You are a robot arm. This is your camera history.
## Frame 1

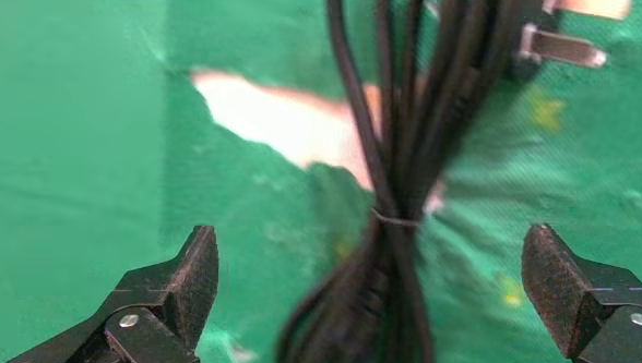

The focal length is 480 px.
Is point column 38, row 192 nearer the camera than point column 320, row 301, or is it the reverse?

point column 320, row 301

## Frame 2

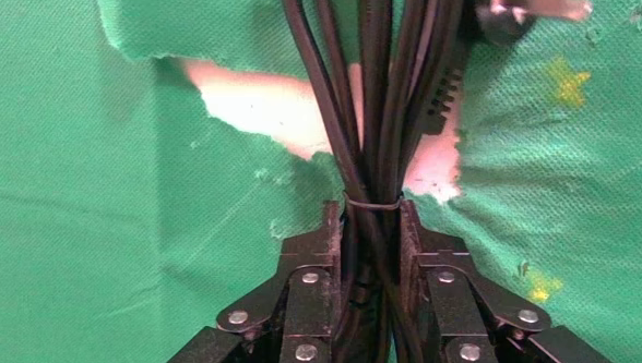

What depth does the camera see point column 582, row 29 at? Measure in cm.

approximately 14.5 centimeters

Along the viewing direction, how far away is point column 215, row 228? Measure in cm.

approximately 19.1 centimeters

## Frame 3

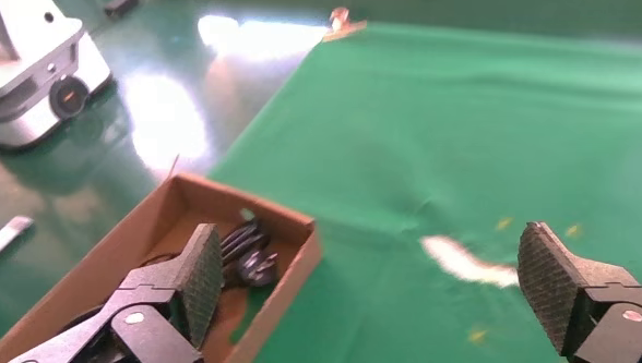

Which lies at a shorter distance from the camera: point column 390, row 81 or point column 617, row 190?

point column 617, row 190

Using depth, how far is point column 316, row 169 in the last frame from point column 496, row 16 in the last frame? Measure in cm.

approximately 190.3 centimeters

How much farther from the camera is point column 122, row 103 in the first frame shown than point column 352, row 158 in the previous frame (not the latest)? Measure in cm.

6.7 centimeters

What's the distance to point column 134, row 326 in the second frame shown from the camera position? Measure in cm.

approximately 21.2 centimeters

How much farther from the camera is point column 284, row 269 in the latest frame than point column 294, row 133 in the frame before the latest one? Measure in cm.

27.8 centimeters

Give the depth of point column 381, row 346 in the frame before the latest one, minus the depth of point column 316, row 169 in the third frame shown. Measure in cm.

-38.8 centimeters

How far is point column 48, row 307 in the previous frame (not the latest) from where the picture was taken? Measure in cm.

approximately 22.1 centimeters

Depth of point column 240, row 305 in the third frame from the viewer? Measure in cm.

approximately 43.7 centimeters

